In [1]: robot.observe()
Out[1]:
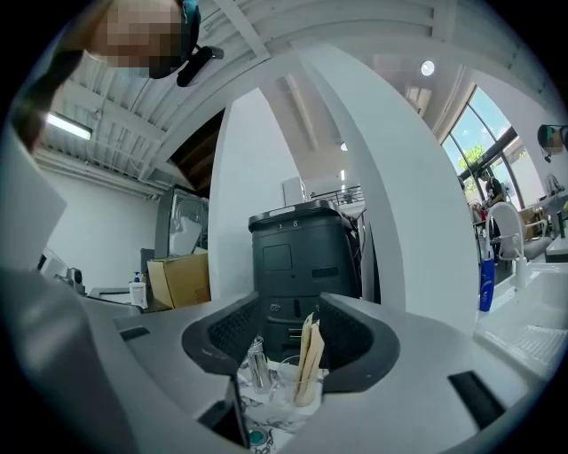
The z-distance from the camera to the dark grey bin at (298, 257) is 615 mm.
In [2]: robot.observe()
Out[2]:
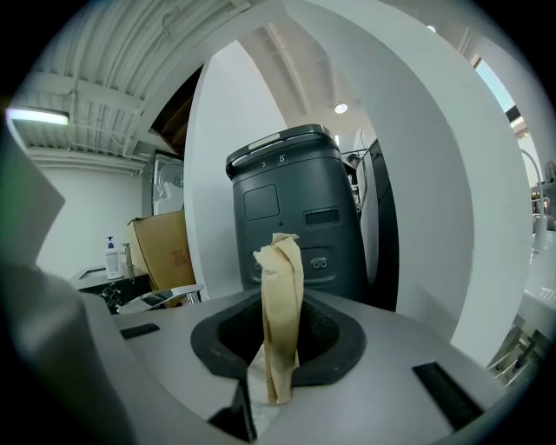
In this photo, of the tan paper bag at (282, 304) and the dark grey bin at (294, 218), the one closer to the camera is the tan paper bag.
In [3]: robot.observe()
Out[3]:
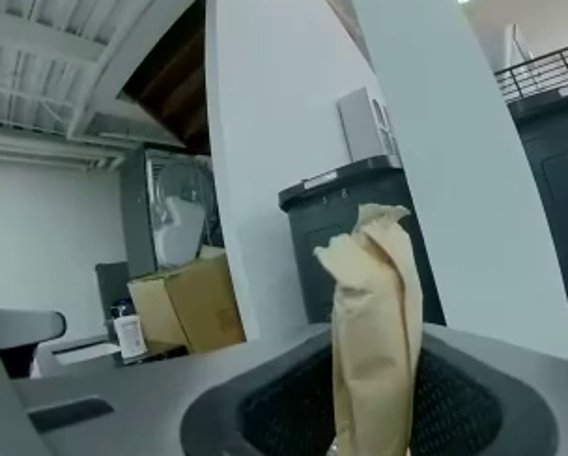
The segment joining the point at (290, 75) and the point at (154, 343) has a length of 1612 mm.
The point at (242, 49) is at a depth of 1365 mm.
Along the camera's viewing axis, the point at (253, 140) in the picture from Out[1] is 1318 mm out.
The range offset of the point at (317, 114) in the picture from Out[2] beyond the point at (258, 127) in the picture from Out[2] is 3119 mm.
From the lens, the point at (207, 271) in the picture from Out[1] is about 756 mm away.
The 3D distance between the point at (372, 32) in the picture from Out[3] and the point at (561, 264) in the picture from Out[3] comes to 737 mm.
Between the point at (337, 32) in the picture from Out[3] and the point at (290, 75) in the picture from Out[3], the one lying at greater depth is the point at (337, 32) in the picture from Out[3].
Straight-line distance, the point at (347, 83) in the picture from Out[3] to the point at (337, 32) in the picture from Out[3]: 726 mm.
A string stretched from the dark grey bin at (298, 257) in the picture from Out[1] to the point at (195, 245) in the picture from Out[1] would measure 1352 mm.
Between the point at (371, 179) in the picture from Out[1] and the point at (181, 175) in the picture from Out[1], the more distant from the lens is the point at (181, 175) in the picture from Out[1].
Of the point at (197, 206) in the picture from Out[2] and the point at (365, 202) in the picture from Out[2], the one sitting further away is the point at (365, 202) in the picture from Out[2].
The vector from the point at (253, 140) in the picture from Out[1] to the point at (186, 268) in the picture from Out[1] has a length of 1401 mm.
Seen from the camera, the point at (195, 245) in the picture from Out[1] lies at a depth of 1372 mm.
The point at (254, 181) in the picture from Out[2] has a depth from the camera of 521 mm.
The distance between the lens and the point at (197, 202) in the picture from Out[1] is 1507 mm.
